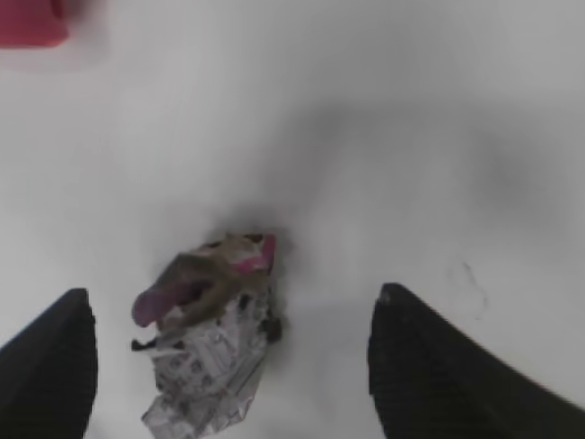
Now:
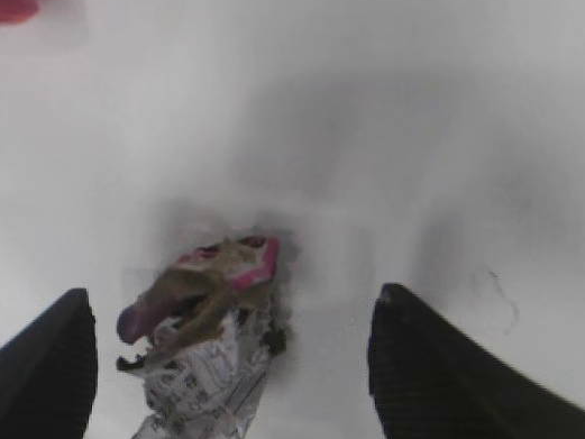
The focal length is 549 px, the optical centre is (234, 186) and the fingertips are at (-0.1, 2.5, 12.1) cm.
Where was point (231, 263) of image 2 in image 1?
[234, 250]
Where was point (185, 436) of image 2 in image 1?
[191, 416]
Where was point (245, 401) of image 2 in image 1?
[245, 384]
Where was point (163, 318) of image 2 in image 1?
[171, 307]
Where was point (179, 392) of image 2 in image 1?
[185, 376]
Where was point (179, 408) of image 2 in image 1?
[184, 390]
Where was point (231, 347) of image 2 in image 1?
[233, 331]
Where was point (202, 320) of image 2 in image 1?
[208, 303]
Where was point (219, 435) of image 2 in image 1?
[221, 415]
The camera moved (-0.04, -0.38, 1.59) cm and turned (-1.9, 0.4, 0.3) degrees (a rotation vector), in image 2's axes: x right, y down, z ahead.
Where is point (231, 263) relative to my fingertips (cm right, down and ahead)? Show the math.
Same point in image 1: (234, 250)
Lens distortion: small
Without the rotation = (234, 250) rotated by (1.9, -0.4, -0.3) degrees = (230, 232)
Shift in y = 232 - 263 = -31 px
Pixels from centre = 232 - 186 = 46 px
Depth = (focal length * move down - pixels from centre * move ahead) / shift = (549 * (-0.38) - 46 * 1.59) / (-31) = (-208.62 - 73.14) / (-31) = -281.76 / (-31) = 9.1 cm
Right of the camera = (x - centre x) * depth / focal length = (231 - 234) * 9.1 / 549 = 0.0 cm
Down from the camera = (y - centre y) * depth / focal length = (263 - 186) * 9.1 / 549 = 1.3 cm
Offset = (right, down, depth) - fingertips = (0.0, 1.3, 9.1) - (-0.1, 2.5, 12.1) = (0.1, -1.2, -3.0) cm
Would the fingertips close on that exact spot? no
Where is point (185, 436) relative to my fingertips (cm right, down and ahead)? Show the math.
Same point in image 1: (191, 416)
Lens distortion: small
Without the rotation = (191, 416) rotated by (1.9, -0.4, -0.3) degrees = (189, 395)
Shift in y = 395 - 436 = -41 px
Pixels from centre = 395 - 186 = 209 px
Depth = (focal length * move down - pixels from centre * move ahead) / shift = (549 * (-0.38) - 209 * 1.59) / (-41) = (-208.62 - 332.31) / (-41) = -540.93 / (-41) = 13.2 cm
Right of the camera = (x - centre x) * depth / focal length = (185 - 234) * 13.2 / 549 = -1.2 cm
Down from the camera = (y - centre y) * depth / focal length = (436 - 186) * 13.2 / 549 = 6.0 cm
Offset = (right, down, depth) - fingertips = (-1.2, 6.0, 13.2) - (-0.1, 2.5, 12.1) = (-1.1, 3.5, 1.1) cm
Would the fingertips close on that exact spot? no
